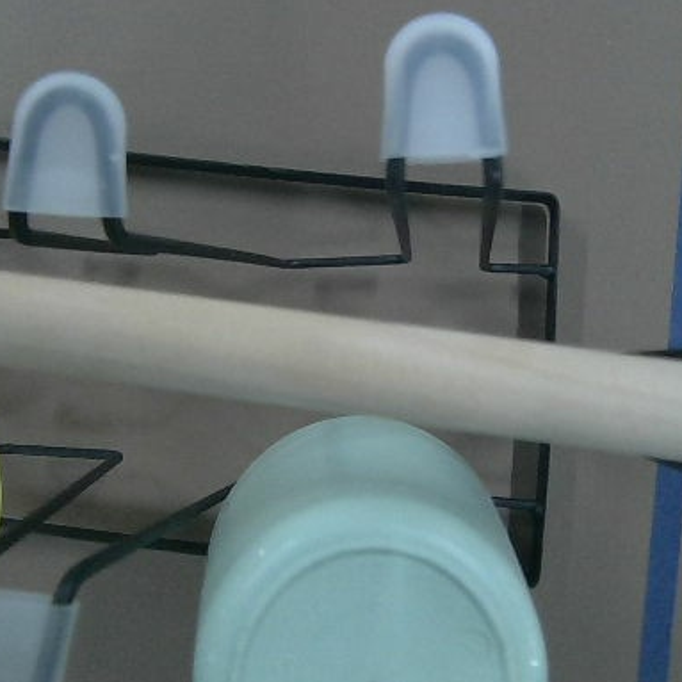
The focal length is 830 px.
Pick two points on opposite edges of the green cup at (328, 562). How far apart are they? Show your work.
Actual size ≈ 5.5 cm
Endpoints: (207, 562), (517, 562)
Size in pixels = 517 − 207 = 310 px
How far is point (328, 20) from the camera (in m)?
0.304
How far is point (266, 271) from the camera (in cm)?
29.7
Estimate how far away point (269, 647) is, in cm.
13.0
